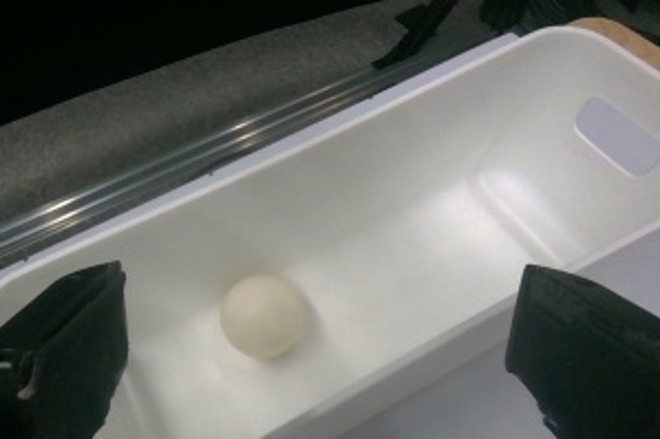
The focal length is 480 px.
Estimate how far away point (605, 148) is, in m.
0.298
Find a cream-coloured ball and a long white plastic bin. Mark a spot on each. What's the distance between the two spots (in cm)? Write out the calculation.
Cream-coloured ball: at (261, 316), depth ≈ 24.3 cm
Long white plastic bin: at (420, 133), depth ≈ 22.9 cm
Difference in the image plane ≈ 11.7 cm
Depth difference = 24.3 - 22.9 = 1.4 cm
Straight-line distance = √(difference in the image plane² + depth difference²) = √(11.7² + 1.4²) = 11.8 cm
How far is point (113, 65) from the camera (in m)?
1.214
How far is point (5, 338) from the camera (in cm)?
6.6
